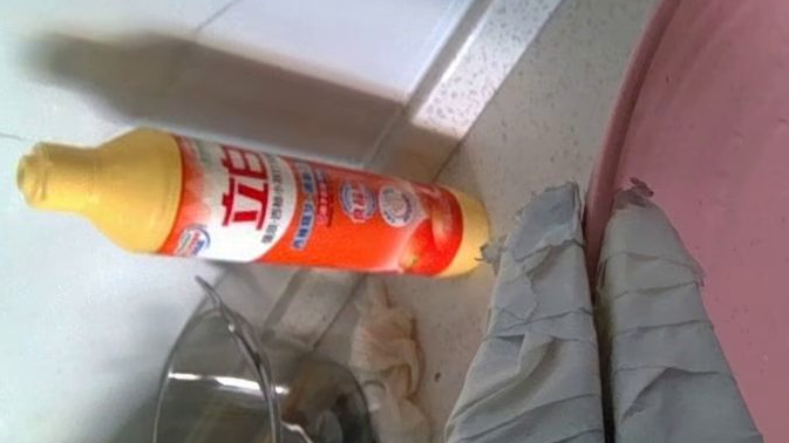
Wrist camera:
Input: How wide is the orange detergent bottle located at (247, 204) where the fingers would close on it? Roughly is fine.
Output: Approximately 5 centimeters
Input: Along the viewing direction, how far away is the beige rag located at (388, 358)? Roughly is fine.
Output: Approximately 50 centimeters
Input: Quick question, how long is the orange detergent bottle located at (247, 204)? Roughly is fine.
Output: Approximately 24 centimeters
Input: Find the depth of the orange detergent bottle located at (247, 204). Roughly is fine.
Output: Approximately 36 centimeters
